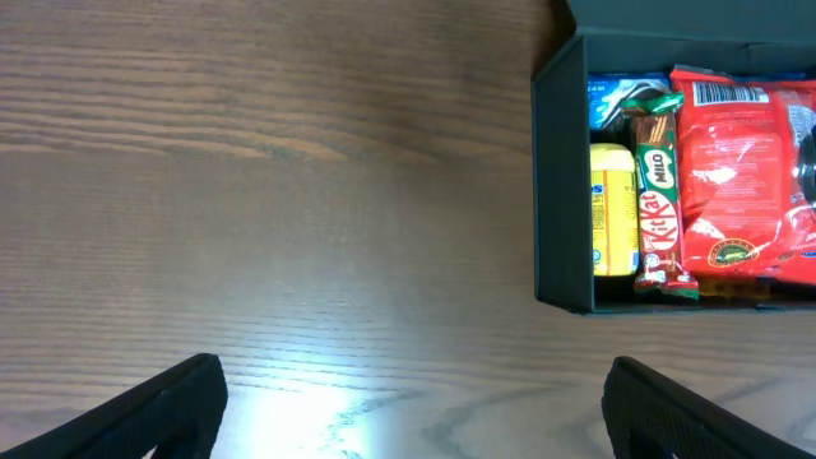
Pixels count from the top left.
**Compared with the jaws, is the KitKat bar near (657, 211) on the left or the right?**
Right.

**How far does the hand have to reach forward to get level with the KitKat bar near (657, 211)? Use mm. Roughly is fine.**
188mm.

